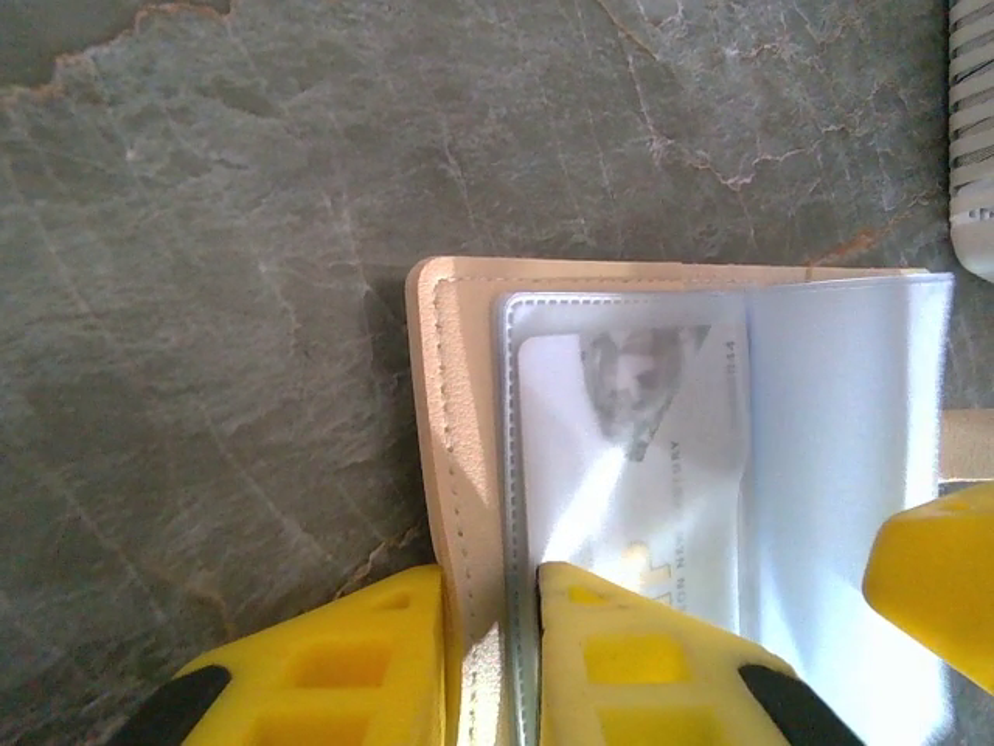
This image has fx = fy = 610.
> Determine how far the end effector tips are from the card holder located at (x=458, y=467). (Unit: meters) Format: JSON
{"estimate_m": 0.024}
